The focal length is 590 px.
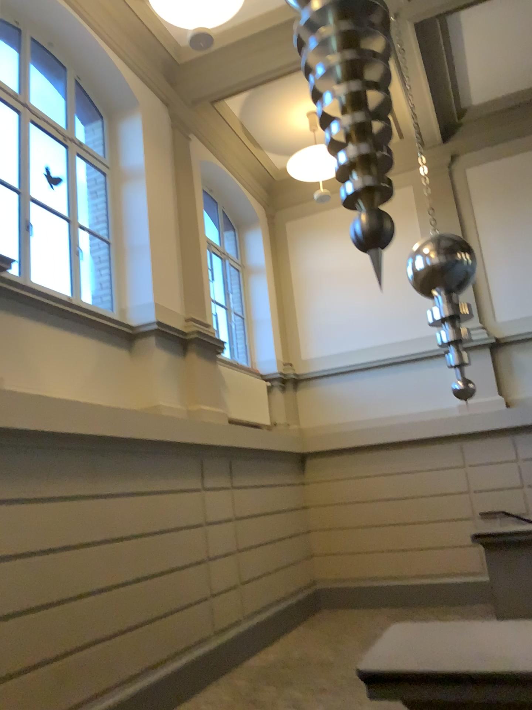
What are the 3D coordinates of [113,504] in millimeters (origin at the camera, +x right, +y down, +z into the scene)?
(-1064, 1107, 4156)

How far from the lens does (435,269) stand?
196 inches

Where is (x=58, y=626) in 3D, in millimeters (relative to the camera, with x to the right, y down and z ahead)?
(-1216, 1643, 3477)

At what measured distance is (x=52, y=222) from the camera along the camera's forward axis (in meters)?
4.93

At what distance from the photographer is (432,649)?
1.51 meters

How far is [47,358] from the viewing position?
443 centimetres

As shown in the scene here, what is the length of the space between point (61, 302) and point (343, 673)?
3544mm

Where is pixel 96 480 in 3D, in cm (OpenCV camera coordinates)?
(-115, 91, 404)

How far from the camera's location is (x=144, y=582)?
4312mm

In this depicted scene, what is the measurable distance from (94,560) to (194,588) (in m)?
1.28

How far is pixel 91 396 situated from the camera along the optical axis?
15.9 ft

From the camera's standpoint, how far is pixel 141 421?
452cm

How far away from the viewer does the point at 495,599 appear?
460 centimetres

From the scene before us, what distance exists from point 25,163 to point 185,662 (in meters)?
4.09

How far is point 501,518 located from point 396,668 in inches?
141

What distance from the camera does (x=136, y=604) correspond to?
4.18 m
